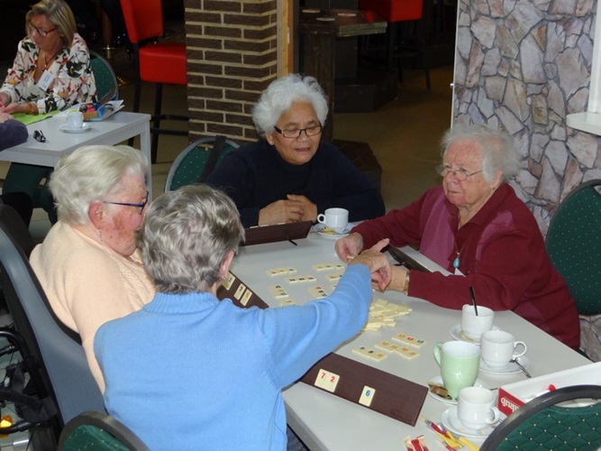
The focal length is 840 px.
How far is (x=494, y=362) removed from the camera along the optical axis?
81.9 inches

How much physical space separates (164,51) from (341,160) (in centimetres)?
285

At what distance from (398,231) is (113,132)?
6.01 ft

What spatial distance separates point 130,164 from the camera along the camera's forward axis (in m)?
2.43

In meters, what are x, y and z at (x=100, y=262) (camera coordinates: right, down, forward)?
(-0.53, 0.10, 2.22)

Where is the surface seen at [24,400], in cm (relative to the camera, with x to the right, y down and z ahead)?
(-77, 49, 234)

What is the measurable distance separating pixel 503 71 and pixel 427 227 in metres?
1.36

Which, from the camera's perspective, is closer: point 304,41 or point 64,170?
point 64,170

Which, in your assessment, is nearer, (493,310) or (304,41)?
(493,310)

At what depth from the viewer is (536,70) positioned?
12.2 ft

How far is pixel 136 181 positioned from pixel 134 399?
915 mm

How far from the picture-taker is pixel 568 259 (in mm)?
2967

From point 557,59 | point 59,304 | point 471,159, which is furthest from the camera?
point 557,59

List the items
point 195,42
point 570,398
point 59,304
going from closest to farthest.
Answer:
point 570,398
point 59,304
point 195,42

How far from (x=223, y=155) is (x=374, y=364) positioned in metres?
1.62

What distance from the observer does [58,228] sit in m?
2.37

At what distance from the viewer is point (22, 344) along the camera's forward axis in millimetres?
2434

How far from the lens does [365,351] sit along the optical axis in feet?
7.16

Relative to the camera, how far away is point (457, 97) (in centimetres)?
425

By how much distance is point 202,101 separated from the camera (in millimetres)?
5500

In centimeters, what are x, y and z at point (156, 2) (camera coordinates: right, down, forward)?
(-103, -160, 599)

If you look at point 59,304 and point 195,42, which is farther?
point 195,42

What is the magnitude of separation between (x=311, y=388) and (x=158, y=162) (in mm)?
4627
